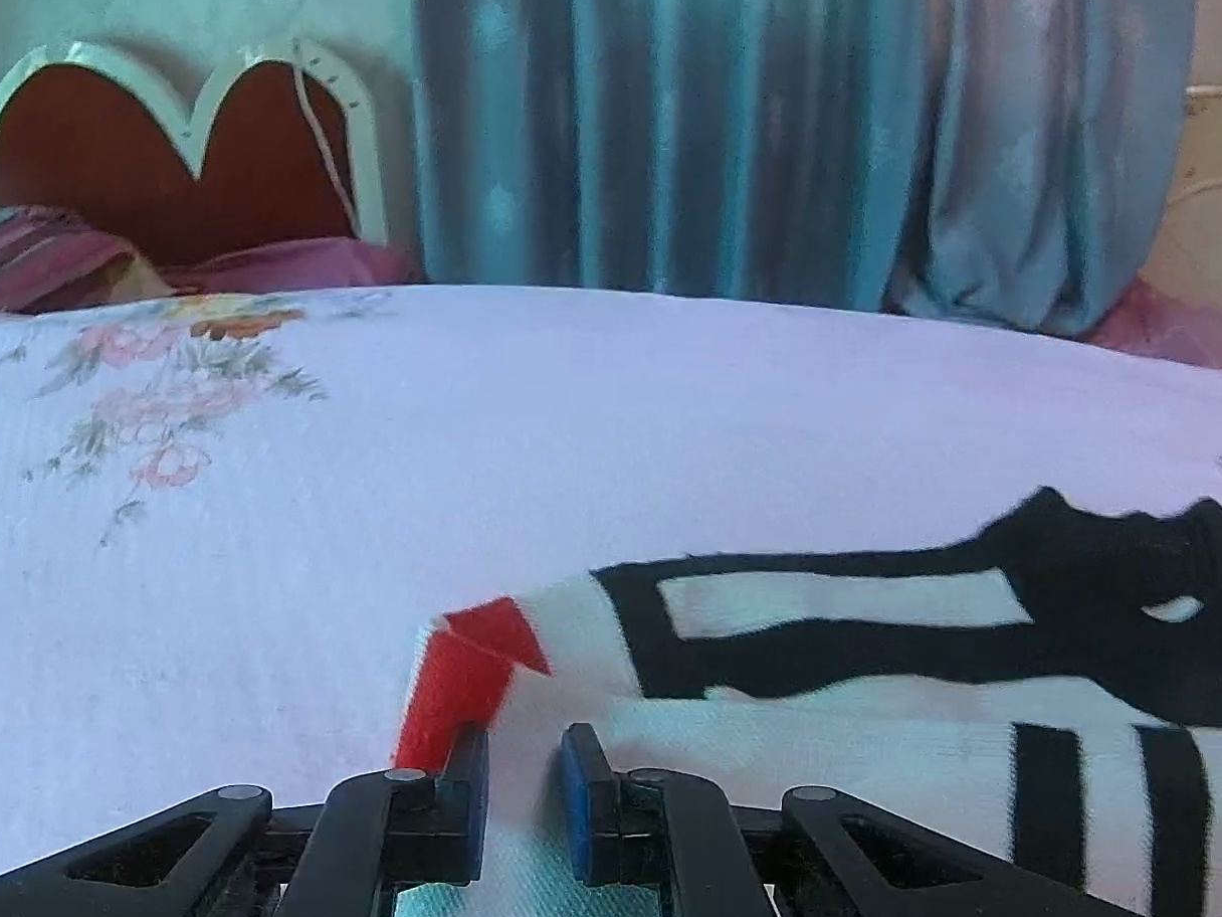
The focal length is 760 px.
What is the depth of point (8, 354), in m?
0.341
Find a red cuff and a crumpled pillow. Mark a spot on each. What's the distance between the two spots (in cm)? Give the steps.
Red cuff: pixel (464, 672), depth ≈ 14.5 cm
Crumpled pillow: pixel (3, 264), depth ≈ 94.5 cm
Offset in the image plane ≈ 97.7 cm
Depth offset = 94.5 - 14.5 = 80.0 cm
Straight-line distance = √(offset in the image plane² + depth offset²) = √(97.7² + 80.0²) = 126.3 cm
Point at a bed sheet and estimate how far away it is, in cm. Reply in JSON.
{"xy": [123, 620], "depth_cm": 20.1}
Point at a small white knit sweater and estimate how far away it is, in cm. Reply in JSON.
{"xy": [877, 770], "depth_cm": 14.3}
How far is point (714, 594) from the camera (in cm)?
18.7
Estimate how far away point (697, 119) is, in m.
1.128
